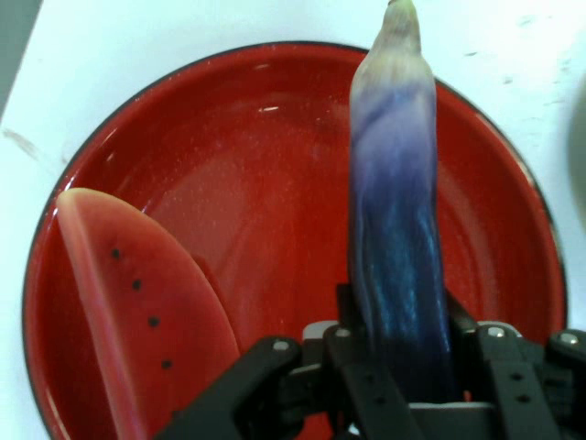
the watermelon slice at x=137, y=321 range from camera ... 0.212 m
farthest of point x=222, y=104 and the purple eggplant at x=396, y=228 ... point x=222, y=104
point x=49, y=310 depth value ... 0.266 m
the purple eggplant at x=396, y=228 to the red plate at x=228, y=184 dist ... 0.159 m
